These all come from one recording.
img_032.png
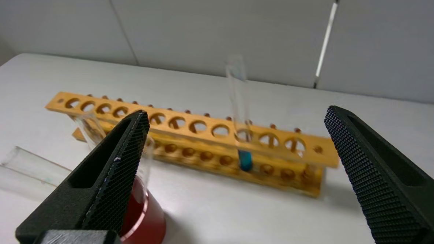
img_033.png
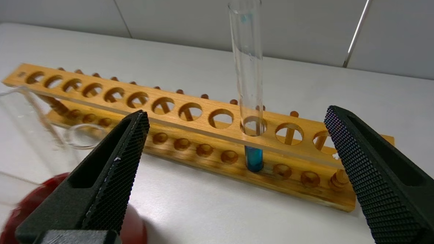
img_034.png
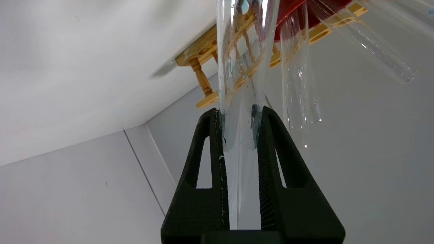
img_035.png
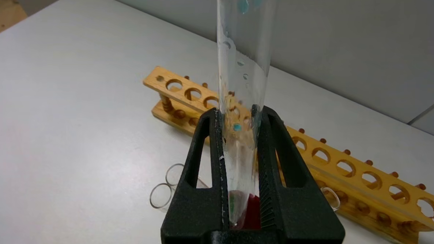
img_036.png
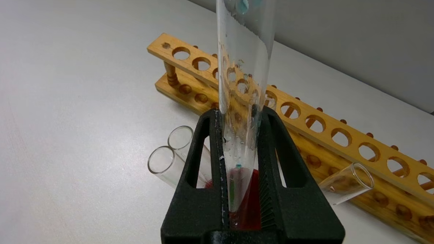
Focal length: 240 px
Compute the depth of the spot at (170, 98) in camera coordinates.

about 36.0 cm

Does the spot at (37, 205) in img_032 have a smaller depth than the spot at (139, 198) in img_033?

no

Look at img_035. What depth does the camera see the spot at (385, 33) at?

about 33.7 cm

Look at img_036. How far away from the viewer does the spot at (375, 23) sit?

about 34.1 cm

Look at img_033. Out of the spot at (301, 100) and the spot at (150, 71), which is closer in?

the spot at (301, 100)

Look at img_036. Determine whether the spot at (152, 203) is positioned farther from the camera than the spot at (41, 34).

no

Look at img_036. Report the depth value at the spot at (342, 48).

about 39.4 cm

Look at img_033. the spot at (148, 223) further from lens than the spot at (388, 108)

no

